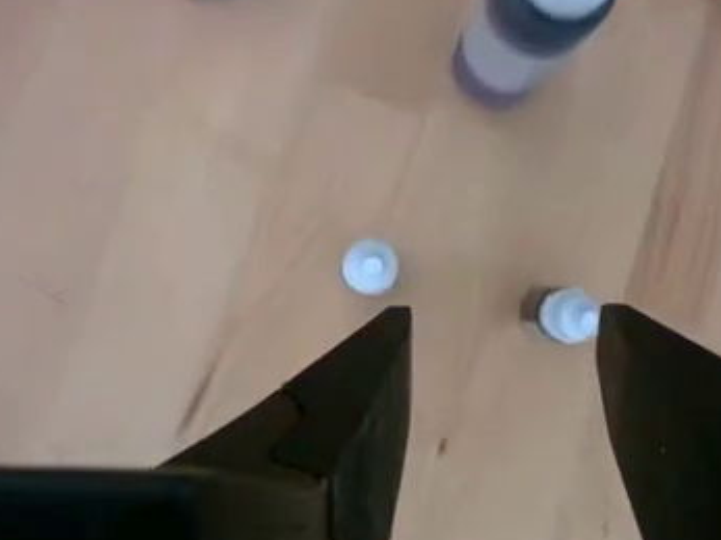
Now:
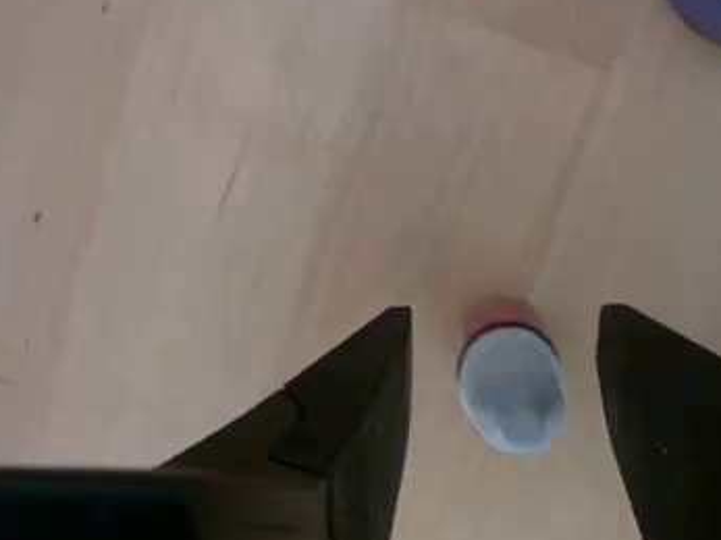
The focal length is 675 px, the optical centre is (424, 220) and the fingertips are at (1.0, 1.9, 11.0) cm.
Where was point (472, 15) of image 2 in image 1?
[353, 87]
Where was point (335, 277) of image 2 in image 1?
[269, 231]
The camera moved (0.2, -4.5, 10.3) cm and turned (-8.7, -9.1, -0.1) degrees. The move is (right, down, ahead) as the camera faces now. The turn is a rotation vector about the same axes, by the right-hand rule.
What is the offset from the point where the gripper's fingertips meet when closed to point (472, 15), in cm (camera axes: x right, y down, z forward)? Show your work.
Match in image 1: (353, 87)
Lens distortion: small
Corrected for the turn = (353, 87) rotated by (8.7, 9.1, 0.1) degrees = (460, -23)
Disparity in y = -23 - 15 = -38 px
Pixels from centre = -23 - 220 = -243 px
Depth = (focal length · move down - pixels from centre · move ahead) / disparity = (675 · (-4.5) - (-243) · 10.3) / (-38) = (-3037.5 - (-2502.9)) / (-38) = -534.6 / (-38) = 14.1 cm
Right of the camera = (x - centre x) · depth / focal length = (472 - 424) · 14.1 / 675 = 1.0 cm
Down from the camera = (y - centre y) · depth / focal length = (15 - 220) · 14.1 / 675 = -4.3 cm
From the fingertips = (right, down, depth) - fingertips = (1.0, -4.3, 14.1) - (1.0, 1.9, 11.0) = (0.0, -6.2, 3.1) cm
Would closing now pinch that exact spot? no
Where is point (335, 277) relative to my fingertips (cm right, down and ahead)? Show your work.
Match in image 1: (269, 231)
Lens distortion: small
Corrected for the turn = (269, 231) rotated by (8.7, 9.1, 0.1) degrees = (378, 128)
Disparity in y = 128 - 277 = -149 px
Pixels from centre = 128 - 220 = -92 px
Depth = (focal length · move down - pixels from centre · move ahead) / disparity = (675 · (-4.5) - (-92) · 10.3) / (-149) = (-3037.5 - (-947.6)) / (-149) = -2089.9 / (-149) = 14.0 cm
Right of the camera = (x - centre x) · depth / focal length = (335 - 424) · 14.0 / 675 = -1.8 cm
Down from the camera = (y - centre y) · depth / focal length = (277 - 220) · 14.0 / 675 = 1.2 cm
From the fingertips = (right, down, depth) - fingertips = (-1.8, 1.2, 14.0) - (1.0, 1.9, 11.0) = (-2.8, -0.7, 3.0) cm
Would closing now pinch that exact spot? no
